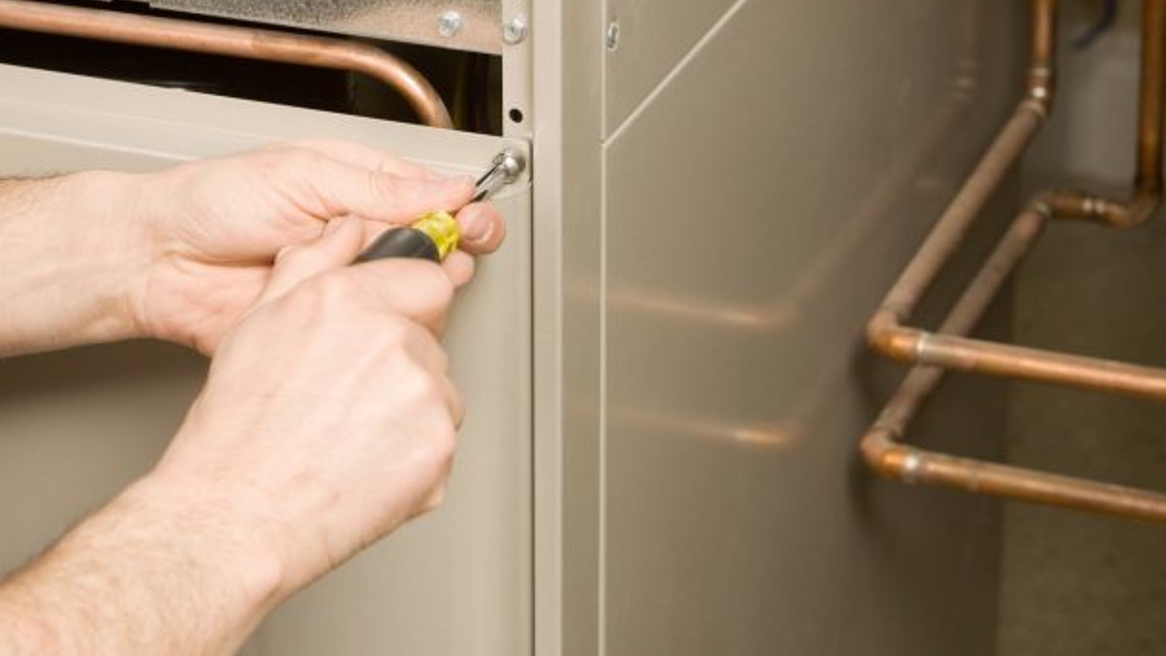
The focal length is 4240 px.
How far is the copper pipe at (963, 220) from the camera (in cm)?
228.5
